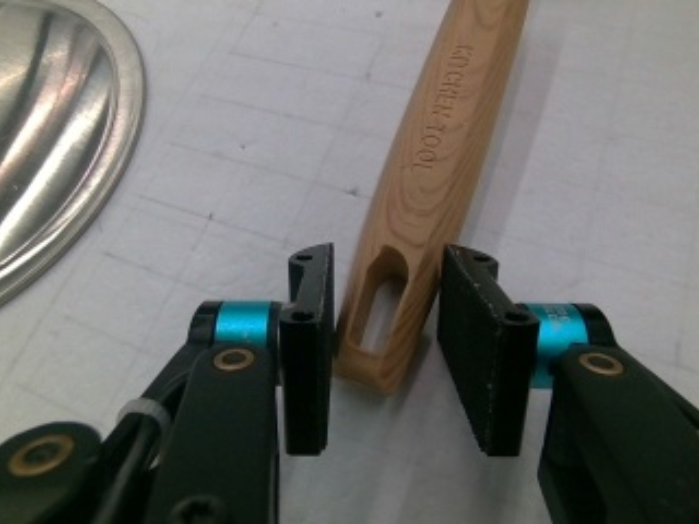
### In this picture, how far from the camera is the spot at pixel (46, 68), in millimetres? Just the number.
157

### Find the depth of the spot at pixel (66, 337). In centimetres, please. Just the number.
12.4

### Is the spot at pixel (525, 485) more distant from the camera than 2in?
Yes.

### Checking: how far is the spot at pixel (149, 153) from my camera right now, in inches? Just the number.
5.8

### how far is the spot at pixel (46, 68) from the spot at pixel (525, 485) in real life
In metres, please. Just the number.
0.187

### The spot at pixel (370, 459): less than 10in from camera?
Yes.

